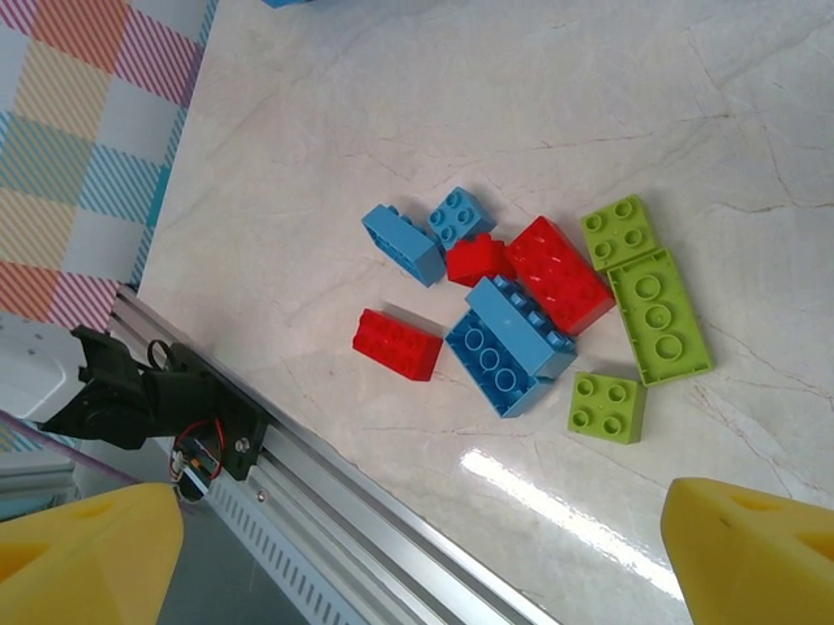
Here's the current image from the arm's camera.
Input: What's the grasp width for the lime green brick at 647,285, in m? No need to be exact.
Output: 0.03 m
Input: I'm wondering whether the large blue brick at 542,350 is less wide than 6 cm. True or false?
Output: true
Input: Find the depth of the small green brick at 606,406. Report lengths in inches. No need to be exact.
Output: 10 in
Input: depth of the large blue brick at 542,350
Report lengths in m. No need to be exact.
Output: 0.27 m
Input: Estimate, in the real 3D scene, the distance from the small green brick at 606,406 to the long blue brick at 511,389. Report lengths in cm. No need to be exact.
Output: 5 cm
